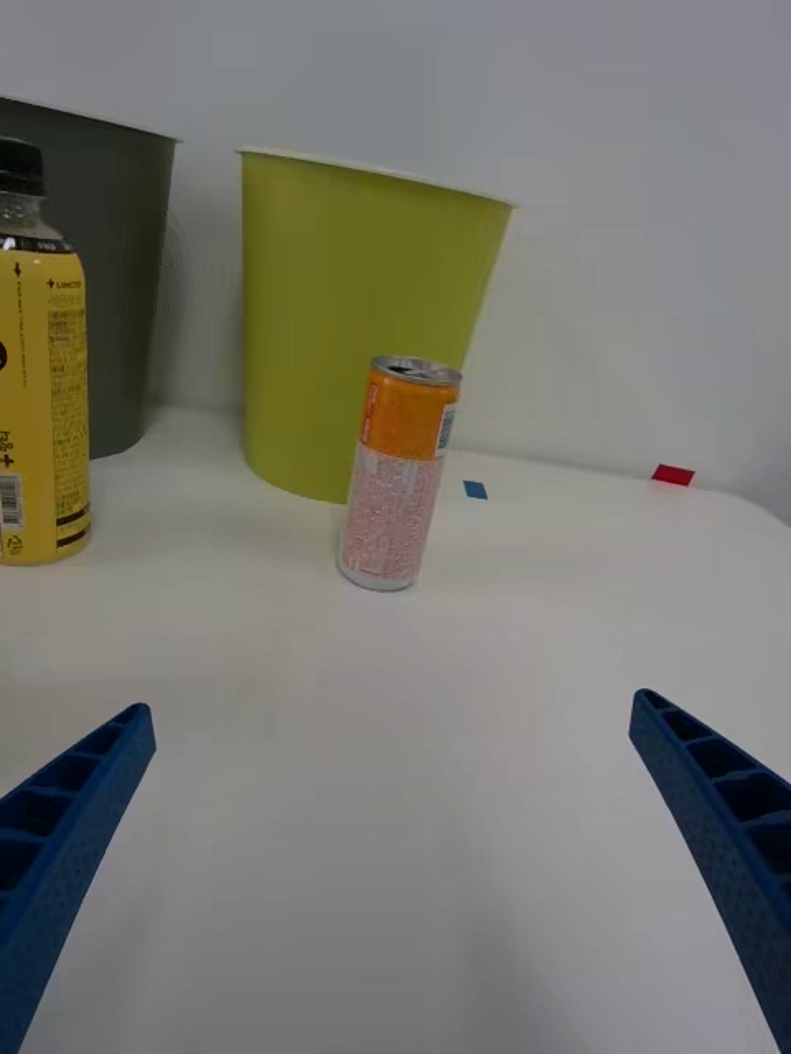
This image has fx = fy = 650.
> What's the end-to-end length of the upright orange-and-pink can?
5.5 inches
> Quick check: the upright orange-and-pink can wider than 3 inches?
nope
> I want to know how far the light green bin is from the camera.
16.9 inches
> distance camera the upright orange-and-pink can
14.2 inches
